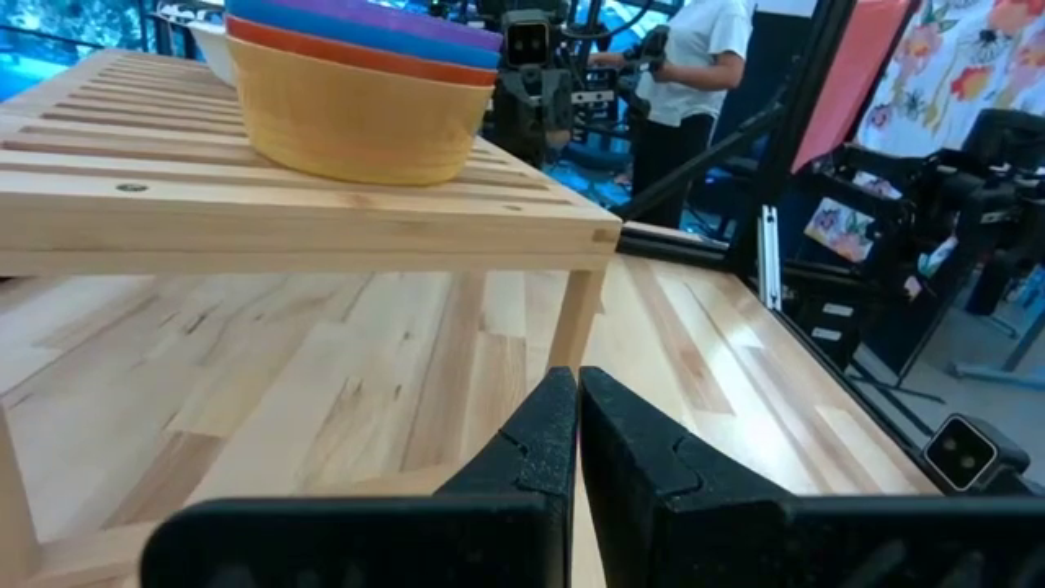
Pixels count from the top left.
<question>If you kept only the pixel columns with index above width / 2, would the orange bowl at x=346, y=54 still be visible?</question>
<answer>No.</answer>
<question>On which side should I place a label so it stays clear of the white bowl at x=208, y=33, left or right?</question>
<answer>Right.</answer>
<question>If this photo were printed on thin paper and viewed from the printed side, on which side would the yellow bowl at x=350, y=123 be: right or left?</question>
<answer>Left.</answer>
